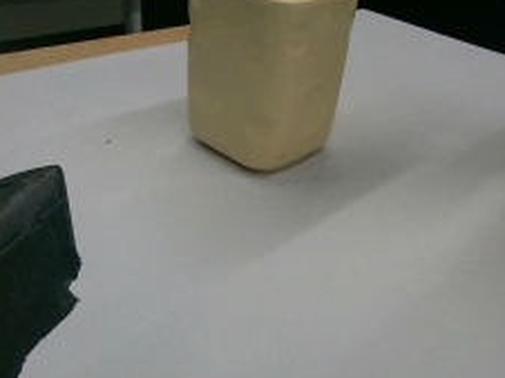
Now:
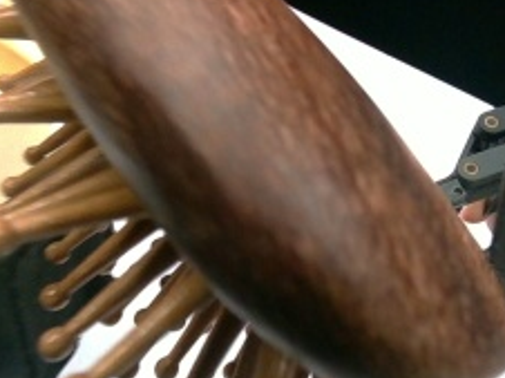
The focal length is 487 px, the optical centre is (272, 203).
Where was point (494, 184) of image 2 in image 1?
out of view
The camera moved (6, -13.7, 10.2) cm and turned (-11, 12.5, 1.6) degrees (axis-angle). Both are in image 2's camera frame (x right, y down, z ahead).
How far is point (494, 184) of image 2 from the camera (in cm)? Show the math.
Same point in image 1: out of view, so can't triangulate
Depth ≈ 17.5 cm
